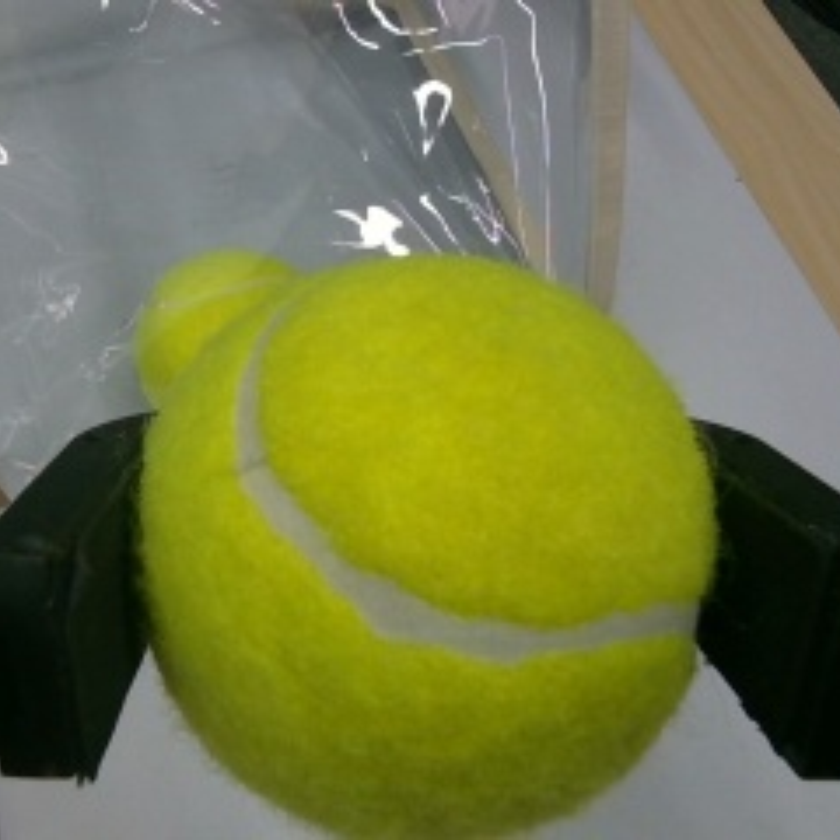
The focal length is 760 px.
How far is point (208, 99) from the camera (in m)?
0.336
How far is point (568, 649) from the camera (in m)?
0.066
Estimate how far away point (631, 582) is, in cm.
6.9
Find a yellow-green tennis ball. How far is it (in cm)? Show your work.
Position in the image: (215, 288)
Opposite edges: (141, 359), (252, 252)
Size in pixels = √((252 − 141)² + (359 − 252)²) = 154 px
Real size ≈ 4.8 cm
Depth = focal length × real size / size in pixels = 760 × 4.8 / 154 = 23.7 cm
